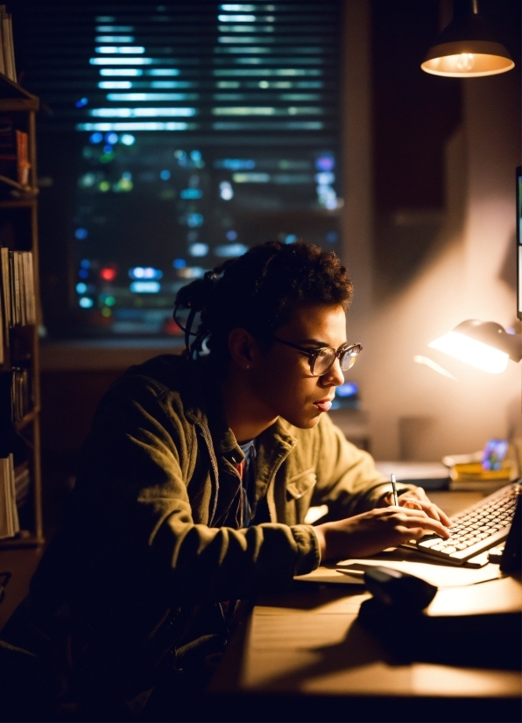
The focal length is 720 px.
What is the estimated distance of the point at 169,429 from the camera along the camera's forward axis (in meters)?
1.34

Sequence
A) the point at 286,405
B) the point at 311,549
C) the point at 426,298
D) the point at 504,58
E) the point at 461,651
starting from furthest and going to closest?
the point at 426,298 > the point at 504,58 > the point at 286,405 > the point at 311,549 > the point at 461,651

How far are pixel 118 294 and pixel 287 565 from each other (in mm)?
2355

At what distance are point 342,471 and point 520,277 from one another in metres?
0.66

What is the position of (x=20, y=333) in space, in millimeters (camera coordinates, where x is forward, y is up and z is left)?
(2342, 93, 786)

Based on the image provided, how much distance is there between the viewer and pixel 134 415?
1.31 metres

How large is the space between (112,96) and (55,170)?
42 centimetres

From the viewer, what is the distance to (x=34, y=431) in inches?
91.7

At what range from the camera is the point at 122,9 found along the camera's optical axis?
324cm

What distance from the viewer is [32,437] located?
2352mm

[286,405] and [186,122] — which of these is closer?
[286,405]

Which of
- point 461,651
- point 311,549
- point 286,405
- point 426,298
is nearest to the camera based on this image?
point 461,651

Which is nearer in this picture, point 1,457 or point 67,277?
point 1,457

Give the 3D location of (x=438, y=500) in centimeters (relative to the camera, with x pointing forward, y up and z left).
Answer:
(180, -35, -45)

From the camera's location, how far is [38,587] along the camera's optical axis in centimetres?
138

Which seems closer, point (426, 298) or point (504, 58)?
point (504, 58)

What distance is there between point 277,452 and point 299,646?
0.58 m

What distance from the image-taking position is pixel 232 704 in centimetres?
95

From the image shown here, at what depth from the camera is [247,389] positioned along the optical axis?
1517mm

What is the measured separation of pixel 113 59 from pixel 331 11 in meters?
1.01

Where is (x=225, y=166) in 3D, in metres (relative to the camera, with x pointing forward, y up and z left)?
(3.30, 0.90, 0.16)

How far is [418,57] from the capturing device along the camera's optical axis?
309cm

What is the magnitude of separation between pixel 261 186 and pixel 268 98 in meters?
0.40
